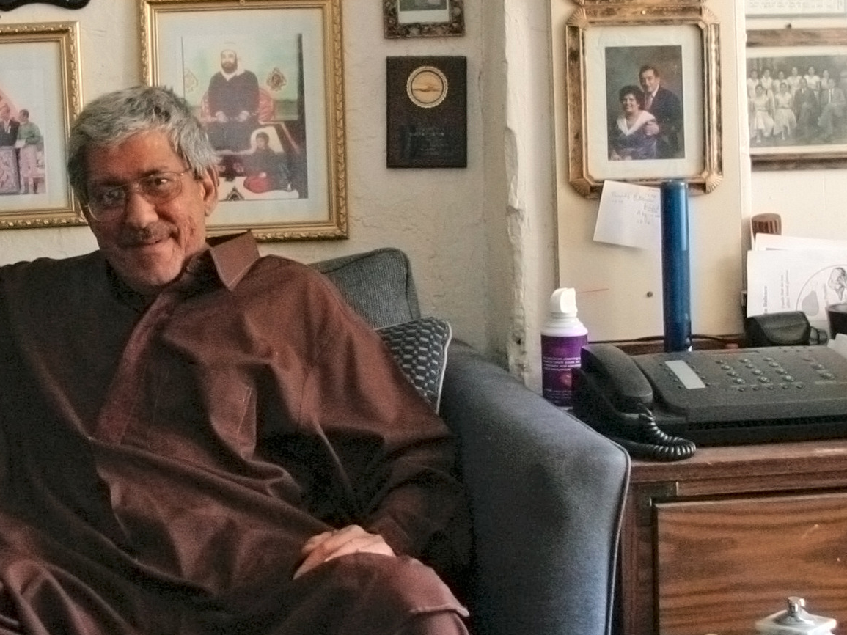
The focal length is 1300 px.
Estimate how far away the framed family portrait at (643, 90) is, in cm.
202.1
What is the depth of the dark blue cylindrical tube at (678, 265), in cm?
190.6
